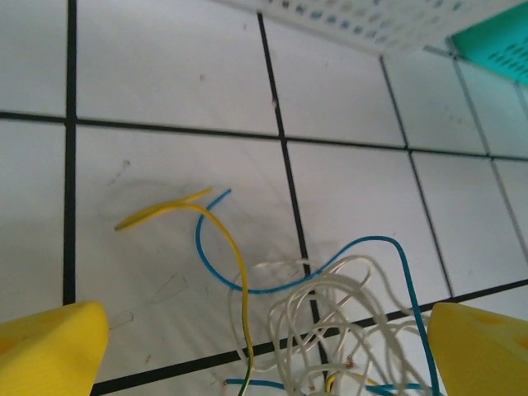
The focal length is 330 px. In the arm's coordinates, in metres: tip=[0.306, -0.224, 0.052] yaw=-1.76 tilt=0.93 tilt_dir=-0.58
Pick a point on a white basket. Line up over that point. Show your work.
White basket: pixel (374, 26)
Spot straight below the gripper: (215, 321)
Error right in the picture ≈ 0.081 m
Error up in the picture ≈ 0.171 m
Picture right, in the arm's axes = (cos(yaw), sin(yaw)) = (cos(-1.76), sin(-1.76)) = (-0.188, -0.982)
Picture up, in the arm's axes = (-sin(yaw), cos(yaw)) = (0.982, -0.188)
Move = error right × picture right + error up × picture up = 0.081 × (-0.188, -0.982) + 0.171 × (0.982, -0.188) = (0.153, -0.112) m
Goal = tip + move = (0.306, -0.224) + (0.153, -0.112) = (0.459, -0.336) m
Length of the move = √(0.153² + (-0.112)²) = 0.190 m
Lined up to begin with (within 0.02 m)? 0.190 ≥ 0.02, so no
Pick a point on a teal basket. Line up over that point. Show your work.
Teal basket: pixel (493, 44)
Spot straight below the gripper: (215, 321)
Error right in the picture ≈ 0.219 m
Error up in the picture ≈ 0.221 m
Picture right, in the arm's axes = (cos(yaw), sin(yaw)) = (cos(-1.76), sin(-1.76)) = (-0.188, -0.982)
Picture up, in the arm's axes = (-sin(yaw), cos(yaw)) = (0.982, -0.188)
Move = error right × picture right + error up × picture up = 0.219 × (-0.188, -0.982) + 0.221 × (0.982, -0.188) = (0.176, -0.257) m
Goal = tip + move = (0.306, -0.224) + (0.176, -0.257) = (0.482, -0.481) m
Length of the move = √(0.176² + (-0.257)²) = 0.311 m
Lined up to begin with (within 0.02 m)? 0.311 ≥ 0.02, so no
